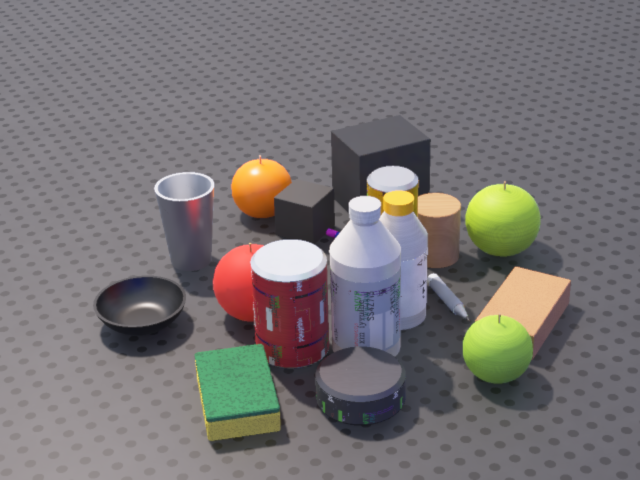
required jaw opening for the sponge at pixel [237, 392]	0.07 m
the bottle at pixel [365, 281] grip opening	0.07 m
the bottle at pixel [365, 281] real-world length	0.15 m
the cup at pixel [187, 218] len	0.11 m
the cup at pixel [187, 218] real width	0.05 m
